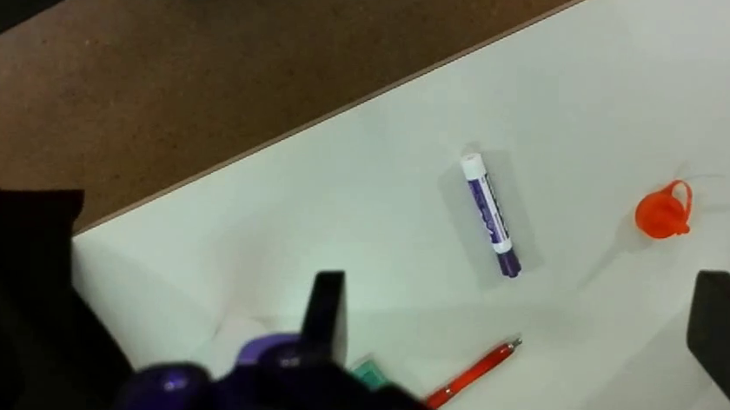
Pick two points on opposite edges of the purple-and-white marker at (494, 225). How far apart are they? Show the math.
Physical span ~ 12.3 cm
Edges: (468, 154), (513, 277)
Span in pixels = sqrt((513 - 468)**2 + (277 - 154)**2) = 131 px
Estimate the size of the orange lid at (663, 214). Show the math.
Physical span ~ 4.6 cm
Edges: (663, 188), (663, 238)
Span in pixels = 238 - 188 = 50 px
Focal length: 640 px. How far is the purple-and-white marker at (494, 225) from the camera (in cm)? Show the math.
Depth = focal length * physical span / span in pixels = 640 * 12.3 / 131 = 60.1 cm
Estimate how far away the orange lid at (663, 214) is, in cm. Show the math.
Depth = focal length * physical span / span in pixels = 640 * 4.6 / 50 = 58.9 cm
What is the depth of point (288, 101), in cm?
124.6
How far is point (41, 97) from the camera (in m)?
1.200
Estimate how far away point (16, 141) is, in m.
1.218
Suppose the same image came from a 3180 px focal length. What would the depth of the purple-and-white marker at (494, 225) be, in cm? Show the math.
Depth = focal length * physical span / span in pixels = 3180 * 12.3 / 131 = 298.6 cm
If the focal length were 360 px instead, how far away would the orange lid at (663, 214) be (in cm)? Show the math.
Depth = focal length * physical span / span in pixels = 360 * 4.6 / 50 = 33.1 cm
